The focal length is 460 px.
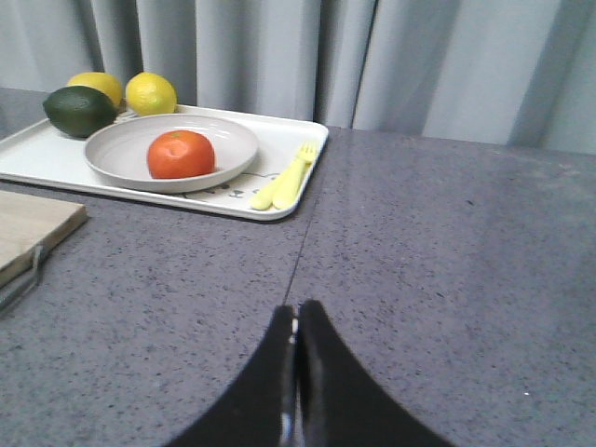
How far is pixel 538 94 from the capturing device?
0.642m

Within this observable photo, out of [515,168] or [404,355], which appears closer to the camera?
[404,355]

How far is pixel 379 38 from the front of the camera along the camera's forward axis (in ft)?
2.072

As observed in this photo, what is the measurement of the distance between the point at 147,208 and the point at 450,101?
454 millimetres

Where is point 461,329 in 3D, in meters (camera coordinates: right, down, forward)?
(0.125, 0.087, 0.346)

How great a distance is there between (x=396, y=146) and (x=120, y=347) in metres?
0.462

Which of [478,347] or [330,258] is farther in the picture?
[330,258]

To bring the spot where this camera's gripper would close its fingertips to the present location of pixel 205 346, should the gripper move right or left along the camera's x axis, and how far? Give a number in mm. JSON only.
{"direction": "left", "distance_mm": 65}

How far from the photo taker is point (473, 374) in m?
0.310

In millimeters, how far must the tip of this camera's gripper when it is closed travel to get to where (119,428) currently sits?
202

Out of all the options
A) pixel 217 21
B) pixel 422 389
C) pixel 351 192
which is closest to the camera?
pixel 422 389

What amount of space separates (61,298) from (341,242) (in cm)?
23.9

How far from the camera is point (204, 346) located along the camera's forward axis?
12.48 inches

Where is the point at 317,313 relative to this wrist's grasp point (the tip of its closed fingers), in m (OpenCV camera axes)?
(0.002, -0.009, -0.010)

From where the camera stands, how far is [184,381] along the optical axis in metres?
0.293

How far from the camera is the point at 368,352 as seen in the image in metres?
0.322

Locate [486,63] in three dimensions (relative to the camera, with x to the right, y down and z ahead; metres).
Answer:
(0.262, -0.204, 0.632)

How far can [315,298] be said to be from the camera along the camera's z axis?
0.365 meters

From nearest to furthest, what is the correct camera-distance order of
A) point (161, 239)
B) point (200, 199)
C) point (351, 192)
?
point (161, 239), point (200, 199), point (351, 192)

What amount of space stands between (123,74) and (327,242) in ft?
1.670

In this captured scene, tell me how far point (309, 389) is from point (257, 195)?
0.411 meters

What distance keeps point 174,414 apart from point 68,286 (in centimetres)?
15.4

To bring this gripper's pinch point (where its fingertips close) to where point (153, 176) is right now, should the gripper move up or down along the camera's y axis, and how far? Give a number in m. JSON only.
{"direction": "up", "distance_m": 0.070}

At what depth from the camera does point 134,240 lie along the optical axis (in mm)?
421

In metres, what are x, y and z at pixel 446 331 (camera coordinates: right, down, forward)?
(0.113, 0.088, 0.343)

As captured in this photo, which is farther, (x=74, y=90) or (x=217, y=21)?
(x=217, y=21)

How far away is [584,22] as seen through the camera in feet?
1.941
